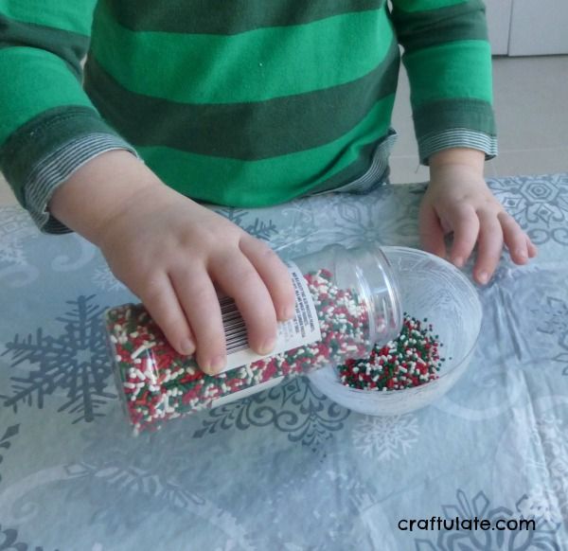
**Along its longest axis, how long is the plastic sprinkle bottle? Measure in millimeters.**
140 millimeters

